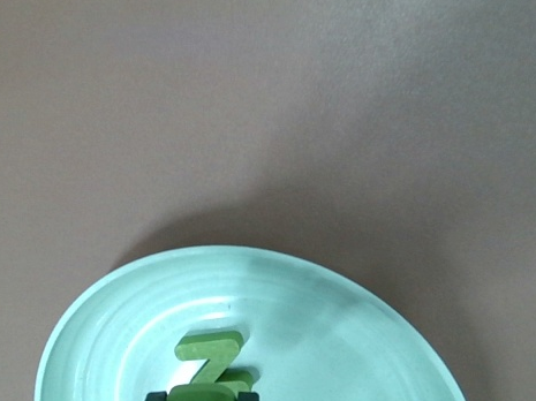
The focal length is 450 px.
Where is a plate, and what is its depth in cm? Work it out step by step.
Location: (350, 381)
Opposite edges: (47, 343), (465, 400)
Size in pixels = sqrt((465 - 47)^2 + (400 - 343)^2) = 422 px
Actual size: about 17.4 cm
Distance from the camera = focal length * actual size / size in pixels = 450 * 17.4 / 422 = 18.6 cm
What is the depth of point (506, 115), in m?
0.160
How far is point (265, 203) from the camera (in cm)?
18.9
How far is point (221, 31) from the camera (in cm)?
17.6
